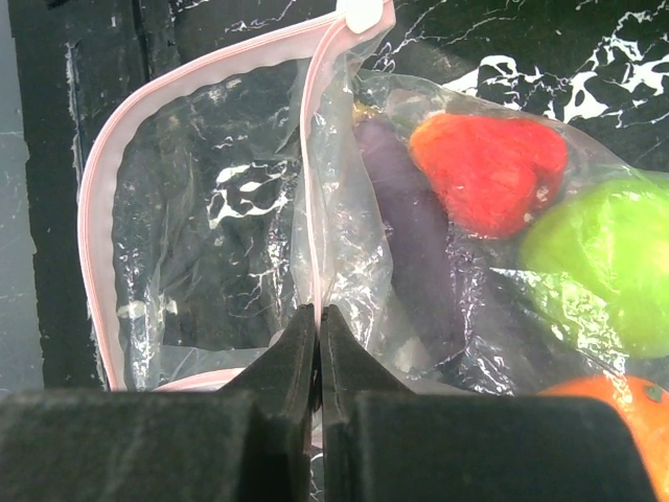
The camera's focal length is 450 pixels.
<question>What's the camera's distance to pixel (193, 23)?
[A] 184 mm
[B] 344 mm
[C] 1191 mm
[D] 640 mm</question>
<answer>B</answer>
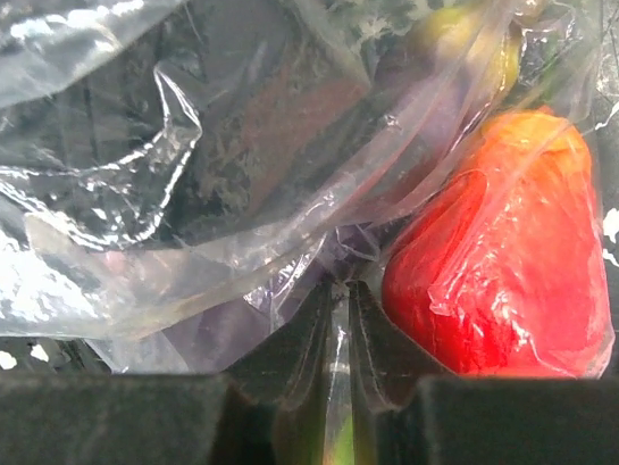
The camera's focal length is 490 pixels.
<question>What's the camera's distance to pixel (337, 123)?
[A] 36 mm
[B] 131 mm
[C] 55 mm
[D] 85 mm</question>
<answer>B</answer>
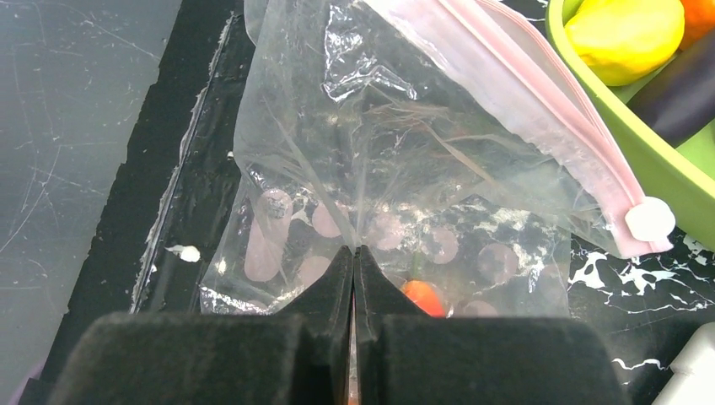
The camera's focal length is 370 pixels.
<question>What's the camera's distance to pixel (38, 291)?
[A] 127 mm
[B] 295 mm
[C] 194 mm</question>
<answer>B</answer>
